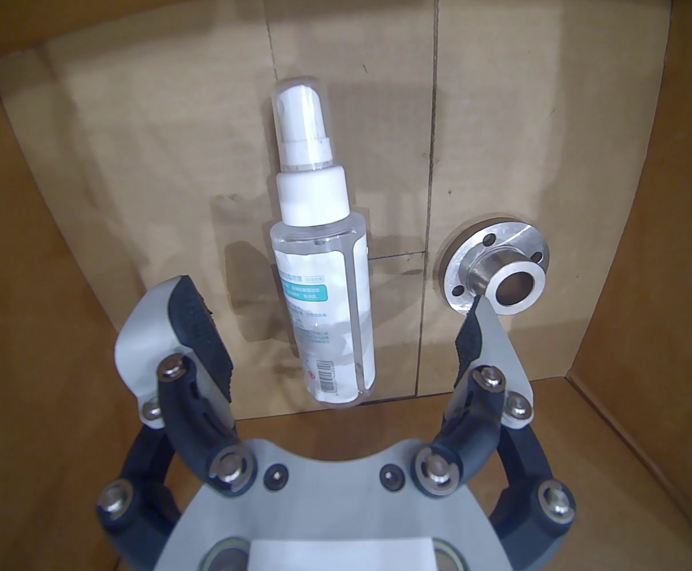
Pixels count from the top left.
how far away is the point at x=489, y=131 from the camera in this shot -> The point at x=489, y=131 sits about 4.9in away.
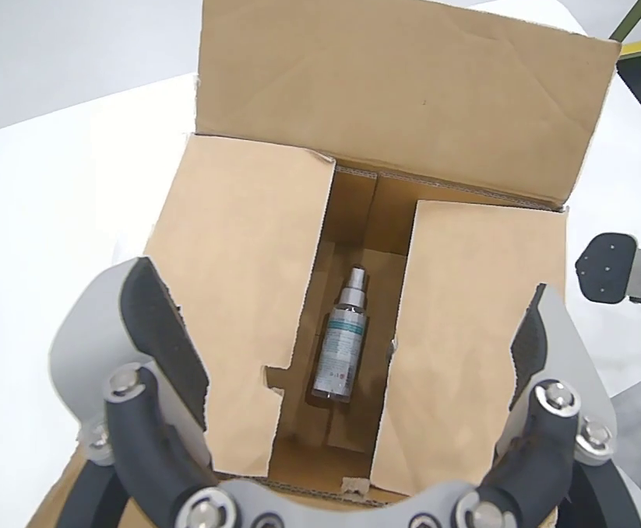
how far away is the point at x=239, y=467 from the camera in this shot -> The point at x=239, y=467 sits about 8.8in away.
